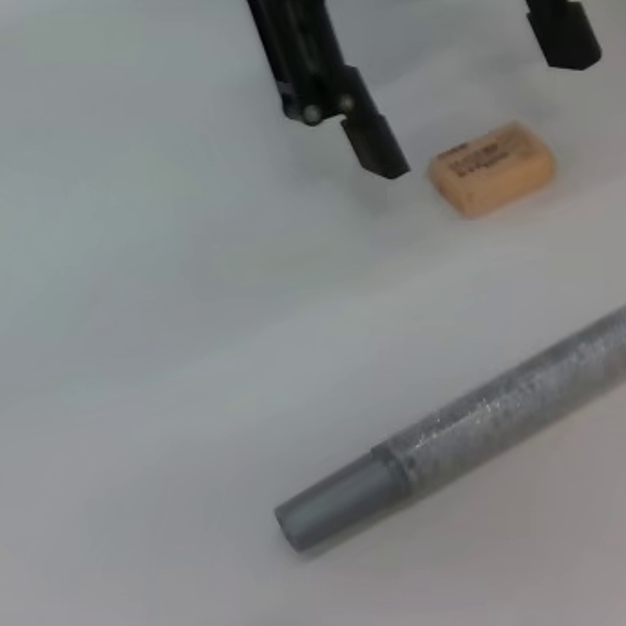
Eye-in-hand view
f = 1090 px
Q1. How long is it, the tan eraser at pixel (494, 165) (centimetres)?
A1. 3.5 cm.

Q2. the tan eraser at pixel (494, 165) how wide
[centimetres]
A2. 2.4 cm.

